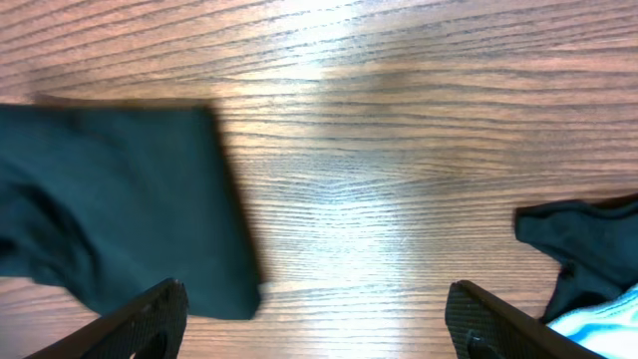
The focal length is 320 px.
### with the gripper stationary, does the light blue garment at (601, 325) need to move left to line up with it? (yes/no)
Yes.

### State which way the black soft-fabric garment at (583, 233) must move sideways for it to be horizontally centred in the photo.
Left.

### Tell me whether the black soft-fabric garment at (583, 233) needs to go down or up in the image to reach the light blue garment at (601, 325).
Down.

